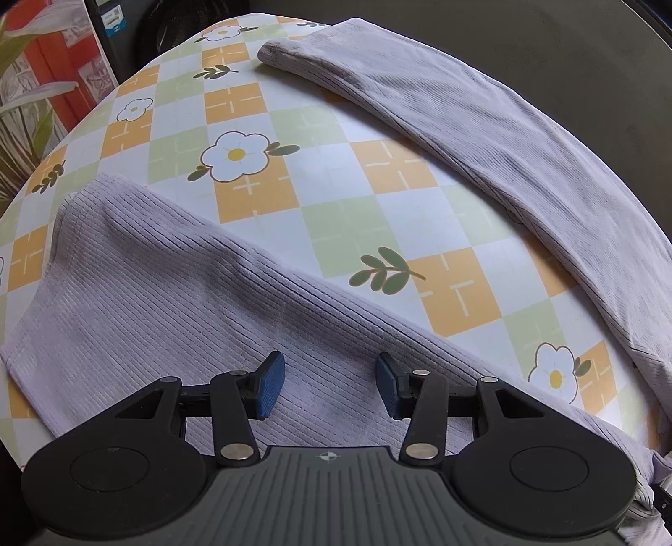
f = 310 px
| Distance (the surface at (140, 330), the surface at (424, 321)) | 17.3 cm |
| depth of the surface at (340, 376) | 16.2 cm |
| the surface at (140, 330) observed depth | 16.4 cm |
